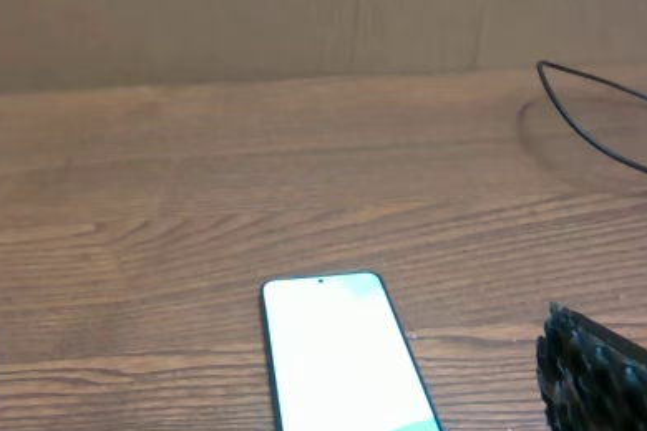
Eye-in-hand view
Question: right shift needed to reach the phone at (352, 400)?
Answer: Yep.

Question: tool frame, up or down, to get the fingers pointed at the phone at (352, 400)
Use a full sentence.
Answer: In the gripper frame, pointing straight at the phone at (352, 400) requires the gripper to move down.

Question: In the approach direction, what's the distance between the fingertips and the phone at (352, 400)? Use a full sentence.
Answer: Depth-wise, along the approach, the phone at (352, 400) lies in front of the fingers by 11.1cm.

